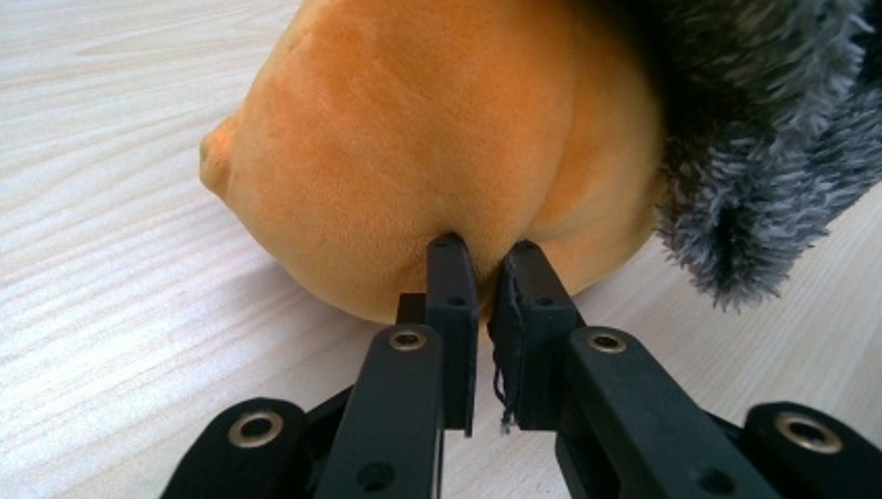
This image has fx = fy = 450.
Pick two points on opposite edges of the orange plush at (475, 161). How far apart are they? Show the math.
Physical size ≈ 13.5 cm
Endpoints: (202, 161), (658, 161)
Size in the image = 658 - 202 = 456 px
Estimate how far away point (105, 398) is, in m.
0.133
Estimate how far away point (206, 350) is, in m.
0.147
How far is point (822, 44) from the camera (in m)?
0.085
